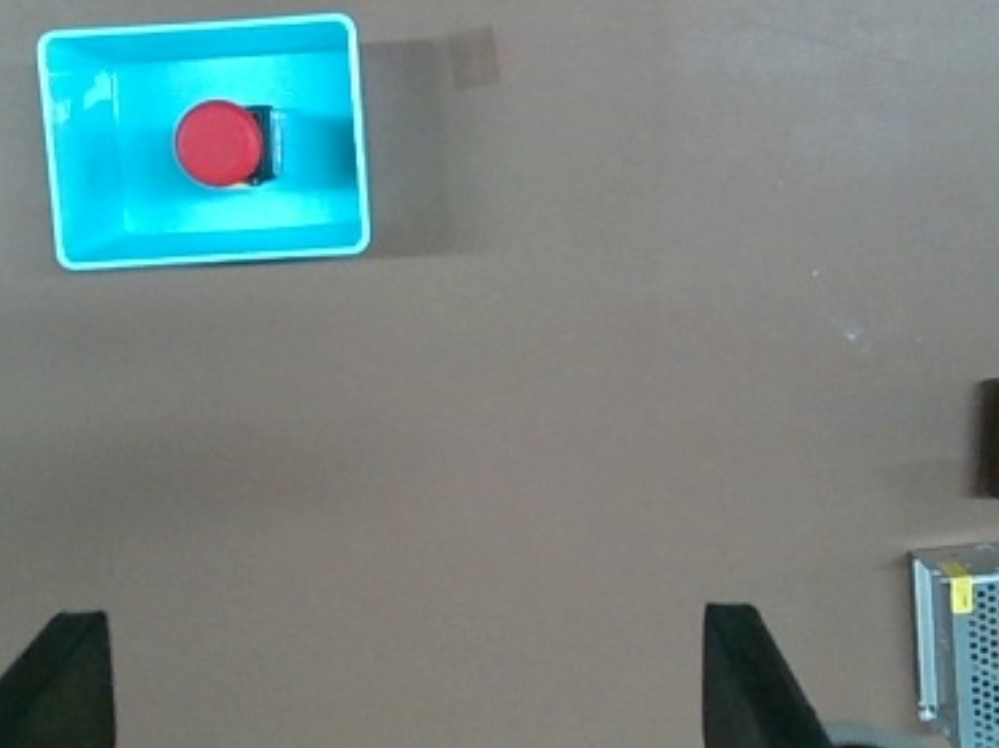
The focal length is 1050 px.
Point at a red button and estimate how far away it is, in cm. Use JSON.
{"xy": [220, 141], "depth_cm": 46.2}
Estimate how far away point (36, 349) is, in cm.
55.1
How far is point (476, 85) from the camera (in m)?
0.538
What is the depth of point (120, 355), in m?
0.551
